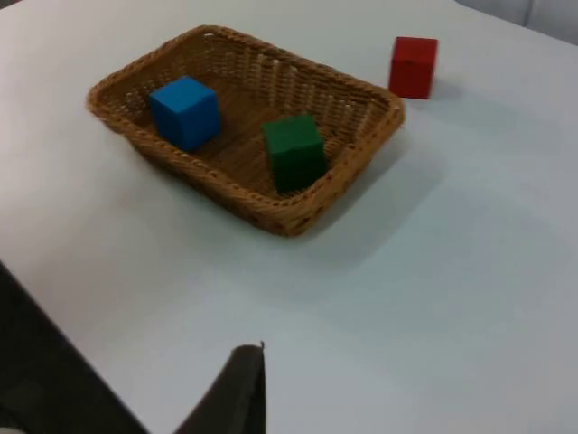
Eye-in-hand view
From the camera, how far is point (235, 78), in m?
0.654 m

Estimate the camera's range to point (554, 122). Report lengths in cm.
60.3 cm

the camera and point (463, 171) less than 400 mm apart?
No

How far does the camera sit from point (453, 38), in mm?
725 mm

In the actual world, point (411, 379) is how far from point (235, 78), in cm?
40.9 cm

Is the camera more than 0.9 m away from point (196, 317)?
No

